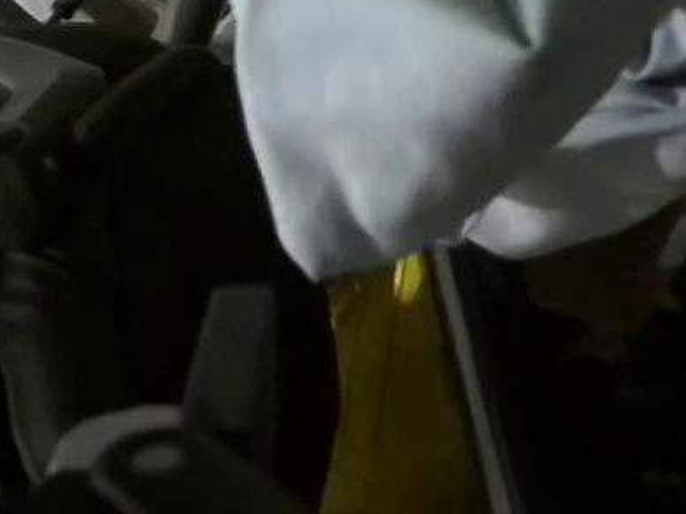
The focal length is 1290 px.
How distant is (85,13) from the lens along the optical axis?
1.306m

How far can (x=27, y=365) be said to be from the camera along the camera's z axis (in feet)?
2.289

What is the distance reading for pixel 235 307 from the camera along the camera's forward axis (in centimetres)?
14.9

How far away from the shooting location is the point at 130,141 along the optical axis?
0.831 meters

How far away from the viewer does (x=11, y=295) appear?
2.383ft

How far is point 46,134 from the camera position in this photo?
0.760 meters

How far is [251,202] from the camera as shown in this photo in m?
0.928
